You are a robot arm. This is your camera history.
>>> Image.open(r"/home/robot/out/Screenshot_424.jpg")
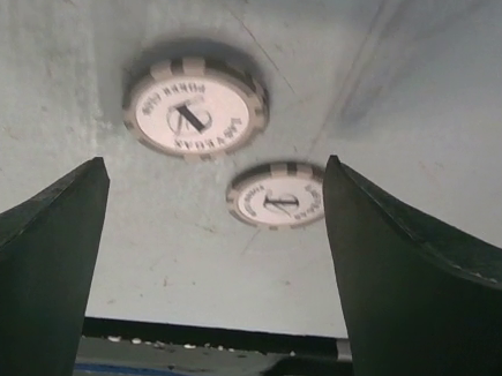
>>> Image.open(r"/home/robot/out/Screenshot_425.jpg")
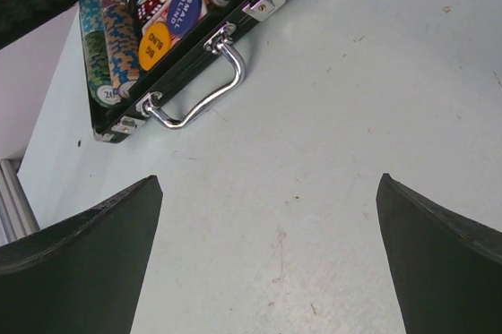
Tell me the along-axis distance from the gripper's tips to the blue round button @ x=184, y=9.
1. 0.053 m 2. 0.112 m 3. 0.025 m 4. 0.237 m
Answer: 4
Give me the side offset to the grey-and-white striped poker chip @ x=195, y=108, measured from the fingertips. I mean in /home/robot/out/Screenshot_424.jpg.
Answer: 0.005 m left
